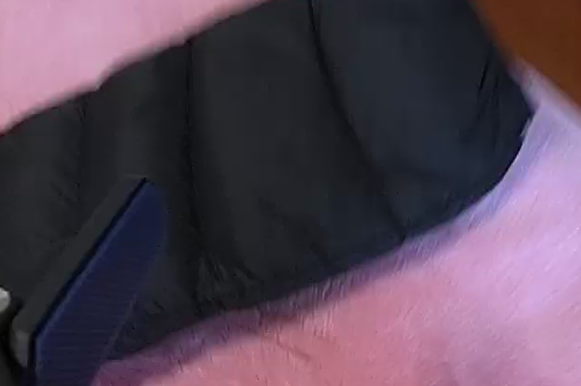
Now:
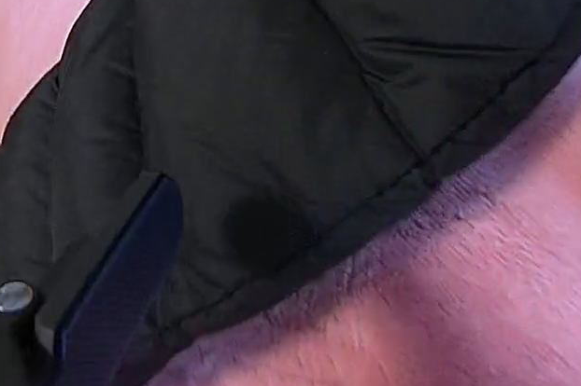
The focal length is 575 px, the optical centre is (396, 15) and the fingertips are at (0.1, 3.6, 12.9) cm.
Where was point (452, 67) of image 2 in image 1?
[426, 182]
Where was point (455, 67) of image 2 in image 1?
[427, 182]
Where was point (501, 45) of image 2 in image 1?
[453, 177]
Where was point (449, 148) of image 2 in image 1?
[416, 225]
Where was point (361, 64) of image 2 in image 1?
[373, 170]
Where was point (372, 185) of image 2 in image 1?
[369, 235]
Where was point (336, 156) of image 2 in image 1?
[352, 217]
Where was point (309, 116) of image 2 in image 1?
[340, 189]
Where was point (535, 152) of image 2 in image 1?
[451, 238]
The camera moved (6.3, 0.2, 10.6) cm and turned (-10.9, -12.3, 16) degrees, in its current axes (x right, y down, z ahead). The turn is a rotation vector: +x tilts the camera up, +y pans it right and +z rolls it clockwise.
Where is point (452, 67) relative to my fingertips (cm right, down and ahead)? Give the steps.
Match in image 1: (426, 182)
Lens distortion: small
With the camera's turn undone = (426, 182) rotated by (10.9, 12.3, -16) degrees = (579, 42)
Shift in x = 579 - 452 = 127 px
Pixels from centre = 579 - 396 = 183 px
Depth = (focal length * move right - pixels from centre * move ahead) / shift = (575 * 6.3 - 183 * 10.6) / 127 = (3622.5 - 1939.8) / 127 = 1682.7 / 127 = 13.2 cm
Right of the camera = (x - centre x) * depth / focal length = (452 - 396) * 13.2 / 575 = 1.3 cm
Down from the camera = (y - centre y) * depth / focal length = (67 - 15) * 13.2 / 575 = 1.2 cm
From the fingertips = (right, down, depth) - fingertips = (1.3, 1.2, 13.2) - (0.1, 3.6, 12.9) = (1.2, -2.4, 0.3) cm
Is that point where the fingertips would close? no
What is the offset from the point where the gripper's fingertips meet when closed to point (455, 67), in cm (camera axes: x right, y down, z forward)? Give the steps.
Match in image 1: (427, 182)
Lens distortion: small
With the camera's turn undone = (427, 182) rotated by (10.9, 12.3, -16) degrees = (580, 42)
Shift in x = 580 - 455 = 125 px
Pixels from centre = 580 - 396 = 184 px
Depth = (focal length * move right - pixels from centre * move ahead) / shift = (575 * 6.3 - 184 * 10.6) / 125 = (3622.5 - 1950.4) / 125 = 1672.1 / 125 = 13.4 cm
Right of the camera = (x - centre x) * depth / focal length = (455 - 396) * 13.4 / 575 = 1.4 cm
Down from the camera = (y - centre y) * depth / focal length = (67 - 15) * 13.4 / 575 = 1.2 cm
From the fingertips = (right, down, depth) - fingertips = (1.4, 1.2, 13.4) - (0.1, 3.6, 12.9) = (1.3, -2.4, 0.5) cm
Is that point where the fingertips would close? no
